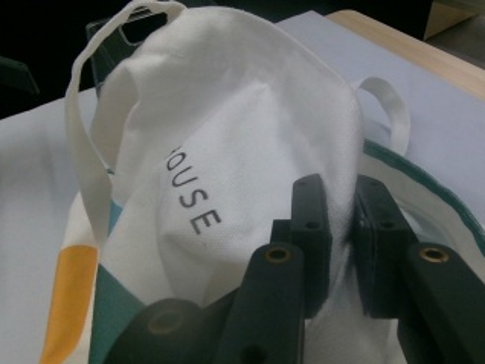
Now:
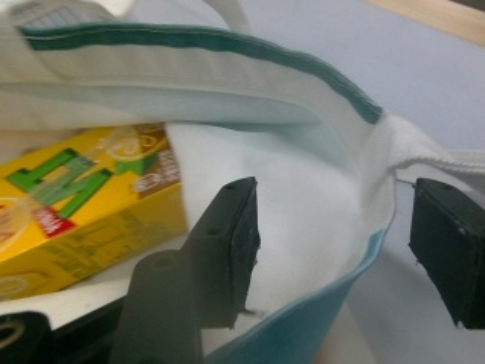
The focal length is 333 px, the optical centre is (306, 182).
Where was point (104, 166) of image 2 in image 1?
hidden
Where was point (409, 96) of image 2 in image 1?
out of view
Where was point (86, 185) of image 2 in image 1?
hidden
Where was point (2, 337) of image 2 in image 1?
on the gripper
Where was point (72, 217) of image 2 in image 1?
hidden
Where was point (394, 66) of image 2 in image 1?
out of view
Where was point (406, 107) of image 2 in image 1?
out of view
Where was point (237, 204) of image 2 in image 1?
on the gripper
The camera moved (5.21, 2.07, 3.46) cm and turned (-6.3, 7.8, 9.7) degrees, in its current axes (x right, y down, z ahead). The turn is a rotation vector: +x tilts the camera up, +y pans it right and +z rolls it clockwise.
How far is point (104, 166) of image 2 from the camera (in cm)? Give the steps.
Match in image 1: hidden, so can't triangulate
Depth ≈ 16.8 cm
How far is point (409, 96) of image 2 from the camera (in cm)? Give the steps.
Match in image 1: out of view, so can't triangulate
Depth ≈ 23.5 cm
